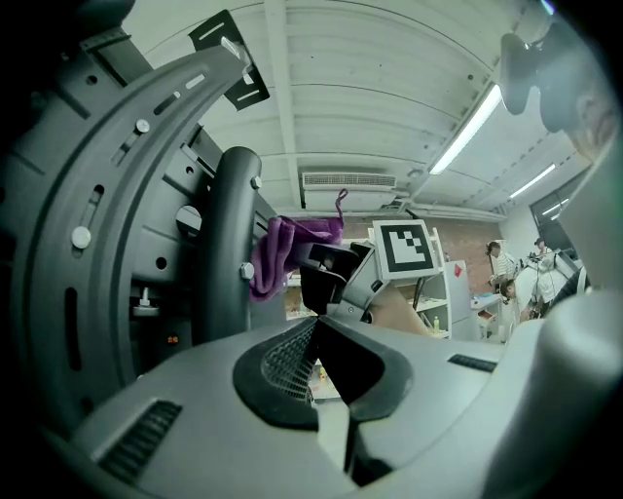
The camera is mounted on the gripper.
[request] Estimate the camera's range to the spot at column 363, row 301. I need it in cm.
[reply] About 13.1cm.
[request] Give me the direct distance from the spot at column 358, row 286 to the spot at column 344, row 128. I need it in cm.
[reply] About 177.9cm.
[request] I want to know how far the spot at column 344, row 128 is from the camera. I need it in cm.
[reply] About 131.3cm.
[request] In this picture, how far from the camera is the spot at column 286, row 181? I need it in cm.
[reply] About 210.4cm.
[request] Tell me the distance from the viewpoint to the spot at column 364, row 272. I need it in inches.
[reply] About 5.3in.
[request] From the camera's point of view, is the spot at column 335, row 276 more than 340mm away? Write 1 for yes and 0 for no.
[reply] 0
